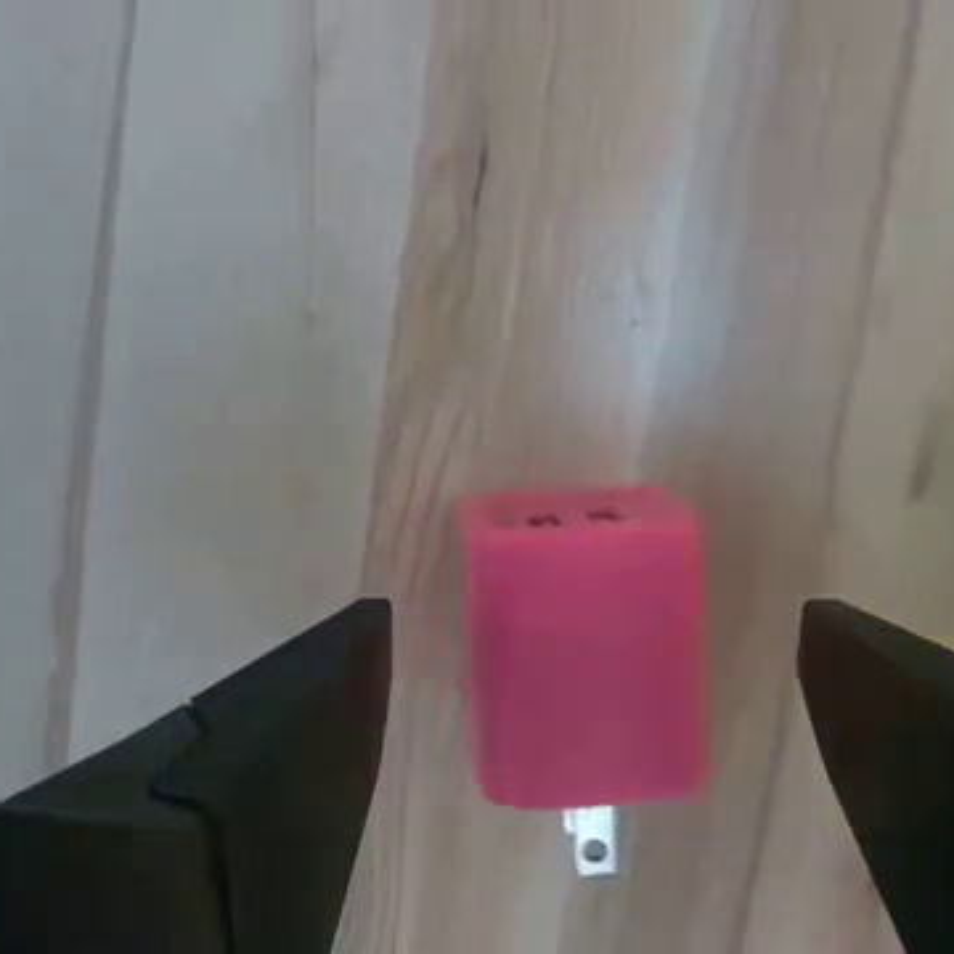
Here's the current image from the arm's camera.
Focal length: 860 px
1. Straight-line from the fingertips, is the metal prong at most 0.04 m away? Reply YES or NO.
NO
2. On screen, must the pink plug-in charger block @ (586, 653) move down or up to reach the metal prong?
down
